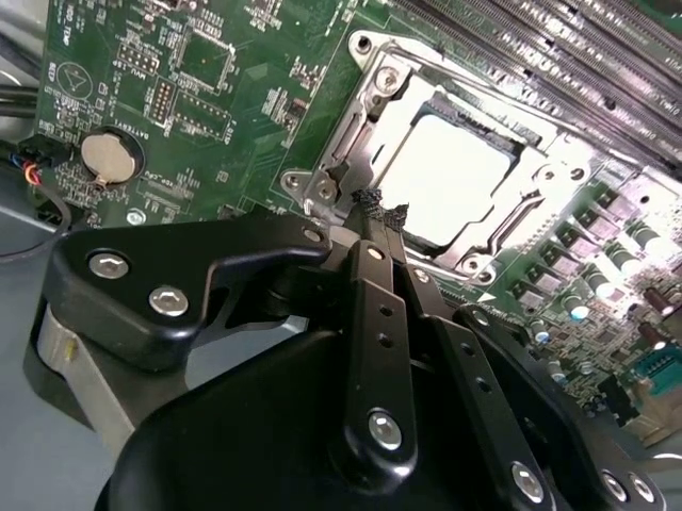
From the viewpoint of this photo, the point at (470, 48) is 14 cm away.
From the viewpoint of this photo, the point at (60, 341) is 7 cm away.
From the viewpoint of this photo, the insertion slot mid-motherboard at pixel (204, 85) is 15 cm away.
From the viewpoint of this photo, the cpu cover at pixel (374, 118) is 15 cm away.
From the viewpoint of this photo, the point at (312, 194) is 16 cm away.
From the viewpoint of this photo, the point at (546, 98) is 14 cm away.
